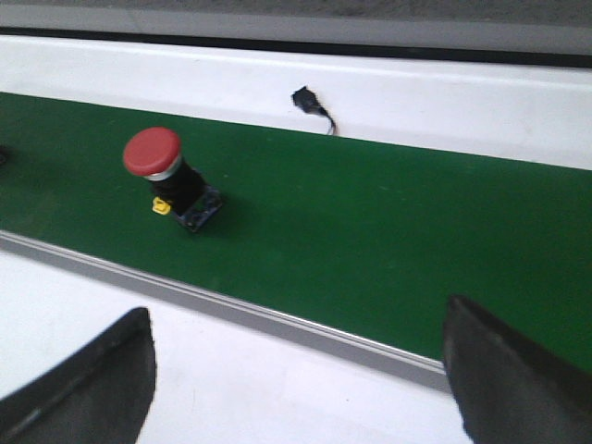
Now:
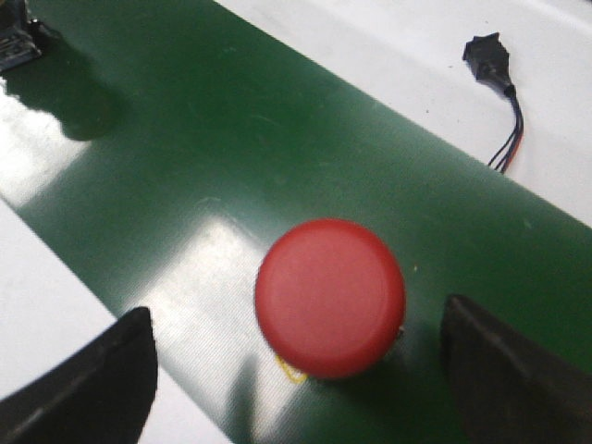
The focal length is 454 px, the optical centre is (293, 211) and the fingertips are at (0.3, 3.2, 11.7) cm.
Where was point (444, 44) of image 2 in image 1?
[282, 102]
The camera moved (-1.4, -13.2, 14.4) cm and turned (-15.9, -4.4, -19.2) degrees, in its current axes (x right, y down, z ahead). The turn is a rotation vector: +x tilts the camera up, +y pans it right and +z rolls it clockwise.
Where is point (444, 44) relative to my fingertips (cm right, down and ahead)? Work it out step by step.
Match in image 1: (282, 102)
Lens distortion: small
Corrected for the turn = (282, 102) rotated by (15.9, 4.4, 19.2) degrees = (381, -34)
Shift in y = -34 - 44 = -78 px
Pixels from centre = -34 - 211 = -245 px
Depth = (focal length · move down - pixels from centre · move ahead) / shift = (454 · (-13.2) - (-245) · 14.4) / (-78) = (-5992.8 - (-3528)) / (-78) = -2464.8 / (-78) = 31.6 cm
Right of the camera ≈ 10.4 cm
Down from the camera ≈ -11.4 cm
Offset = (right, down, depth) - fingertips = (10.4, -11.4, 31.6) - (0.3, 3.2, 11.7) = (10.1, -14.6, 19.9) cm
Is that point where the fingertips would close? no
